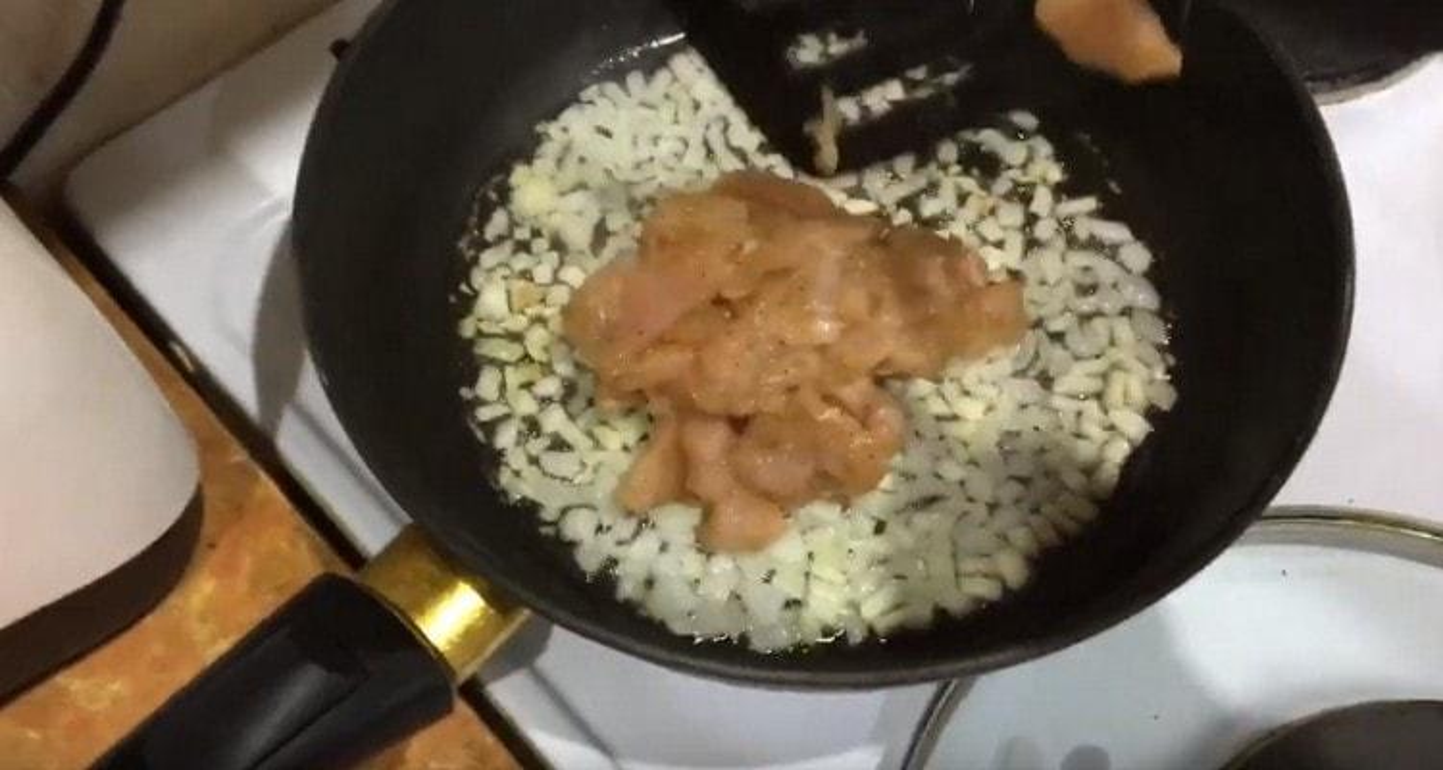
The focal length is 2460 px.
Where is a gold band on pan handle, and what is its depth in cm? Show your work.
Location: (443, 601)
Endpoints: (381, 551), (497, 647)
Span in pixels = √((497 − 381)² + (647 − 551)²) = 151 px
True span ≈ 3.4 cm
Distance from the camera = focal length × true span ÷ span in pixels = 2460 × 3.4 ÷ 151 = 55.4 cm
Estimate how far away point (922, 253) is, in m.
0.654
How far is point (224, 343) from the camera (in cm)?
65.5
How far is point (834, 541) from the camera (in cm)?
63.3
